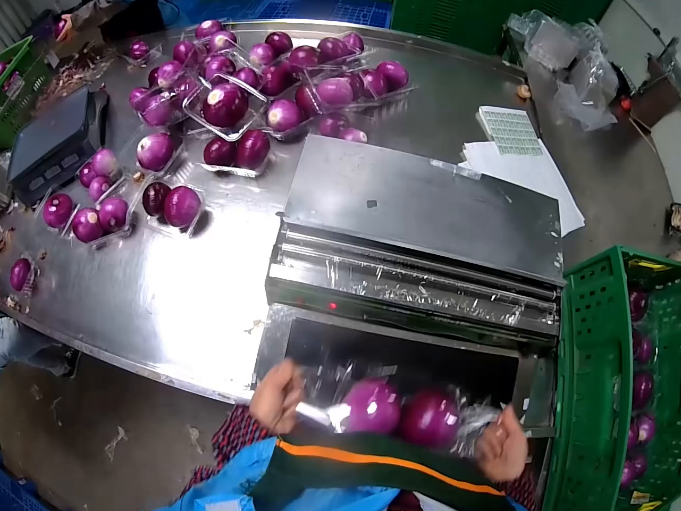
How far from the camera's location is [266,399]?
37.1 cm

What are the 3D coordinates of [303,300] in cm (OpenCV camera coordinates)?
(-5.7, 6.9, 49.7)

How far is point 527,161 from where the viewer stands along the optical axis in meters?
0.775

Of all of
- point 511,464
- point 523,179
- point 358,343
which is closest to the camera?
point 511,464

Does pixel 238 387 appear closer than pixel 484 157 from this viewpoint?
Yes

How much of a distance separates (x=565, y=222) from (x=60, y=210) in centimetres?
134.8

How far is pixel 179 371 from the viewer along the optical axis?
0.577 meters

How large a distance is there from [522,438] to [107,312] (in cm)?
86.0

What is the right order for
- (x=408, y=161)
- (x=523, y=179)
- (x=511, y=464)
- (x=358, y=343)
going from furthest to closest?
1. (x=523, y=179)
2. (x=408, y=161)
3. (x=358, y=343)
4. (x=511, y=464)

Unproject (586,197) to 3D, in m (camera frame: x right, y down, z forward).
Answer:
(0.716, -0.184, 0.745)

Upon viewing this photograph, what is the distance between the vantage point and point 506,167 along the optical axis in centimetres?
75.8

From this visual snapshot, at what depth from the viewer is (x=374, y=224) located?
1.647 ft

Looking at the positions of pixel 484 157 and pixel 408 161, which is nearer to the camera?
pixel 408 161

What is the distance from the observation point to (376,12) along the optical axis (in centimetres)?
227.1

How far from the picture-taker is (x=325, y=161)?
540 mm

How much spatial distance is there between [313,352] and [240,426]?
167 millimetres

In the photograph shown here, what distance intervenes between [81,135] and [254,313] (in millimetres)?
730

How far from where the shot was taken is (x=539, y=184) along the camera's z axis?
739mm

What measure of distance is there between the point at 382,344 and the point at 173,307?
1.432 feet

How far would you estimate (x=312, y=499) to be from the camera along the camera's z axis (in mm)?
211

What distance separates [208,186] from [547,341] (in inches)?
30.94

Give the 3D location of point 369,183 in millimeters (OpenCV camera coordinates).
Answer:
(47, -118, 529)

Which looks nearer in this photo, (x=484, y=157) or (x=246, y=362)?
(x=246, y=362)
